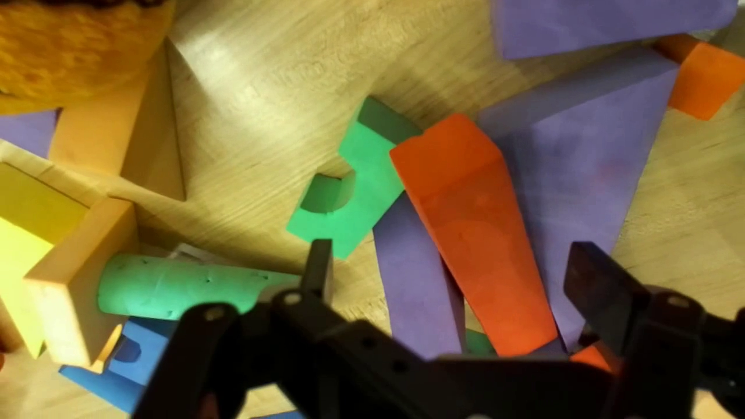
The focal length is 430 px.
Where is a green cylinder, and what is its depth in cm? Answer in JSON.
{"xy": [151, 287], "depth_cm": 25.2}
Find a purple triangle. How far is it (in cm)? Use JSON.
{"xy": [573, 131], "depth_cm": 17.0}
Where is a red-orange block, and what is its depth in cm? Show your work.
Pixel: (449, 162)
Endpoints: (443, 257), (522, 218)
Size in pixels = √((522 − 443)² + (257 − 218)²) = 88 px
Real size ≈ 3.6 cm
Distance from the camera = focal length × real size / size in pixels = 430 × 3.6 / 88 = 17.6 cm
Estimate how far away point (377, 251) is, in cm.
23.5
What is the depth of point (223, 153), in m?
0.24
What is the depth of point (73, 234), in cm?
24.3
